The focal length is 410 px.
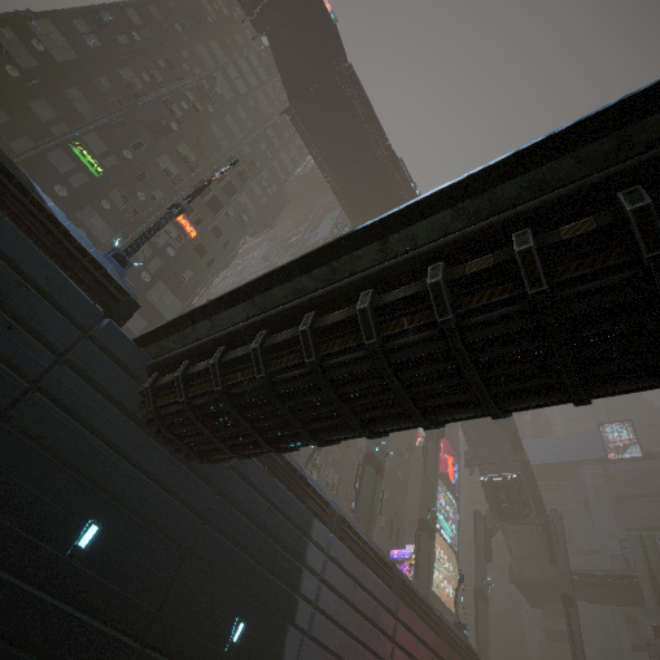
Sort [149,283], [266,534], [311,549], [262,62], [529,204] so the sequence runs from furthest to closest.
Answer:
[262,62] > [149,283] > [311,549] > [266,534] > [529,204]

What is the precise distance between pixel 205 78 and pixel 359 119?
14951 mm

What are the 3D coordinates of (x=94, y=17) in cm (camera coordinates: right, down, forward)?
(-1538, -2026, 2691)

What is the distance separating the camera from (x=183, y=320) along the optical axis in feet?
35.8

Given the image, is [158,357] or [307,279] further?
[158,357]

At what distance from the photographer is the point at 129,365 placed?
1128cm

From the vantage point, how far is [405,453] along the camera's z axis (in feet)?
154

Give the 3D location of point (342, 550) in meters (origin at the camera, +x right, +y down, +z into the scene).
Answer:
(0.51, 9.14, 16.86)

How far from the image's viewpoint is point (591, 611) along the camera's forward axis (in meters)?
52.7

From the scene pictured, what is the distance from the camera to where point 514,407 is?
7.65 m

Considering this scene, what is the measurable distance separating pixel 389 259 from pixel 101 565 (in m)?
9.70

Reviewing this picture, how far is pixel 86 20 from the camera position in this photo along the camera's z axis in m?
26.7

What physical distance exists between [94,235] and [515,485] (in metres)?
42.3

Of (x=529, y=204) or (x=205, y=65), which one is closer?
(x=529, y=204)

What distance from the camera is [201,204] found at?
3074cm

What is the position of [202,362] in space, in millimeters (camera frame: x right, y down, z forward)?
(-3181, 820, 10130)

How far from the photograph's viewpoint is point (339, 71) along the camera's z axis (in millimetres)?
29899

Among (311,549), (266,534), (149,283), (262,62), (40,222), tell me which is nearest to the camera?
(40,222)

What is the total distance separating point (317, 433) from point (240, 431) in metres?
2.09

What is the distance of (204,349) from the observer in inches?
409

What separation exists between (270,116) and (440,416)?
47259 millimetres

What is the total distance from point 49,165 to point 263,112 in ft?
96.7

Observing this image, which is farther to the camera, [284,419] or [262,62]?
[262,62]
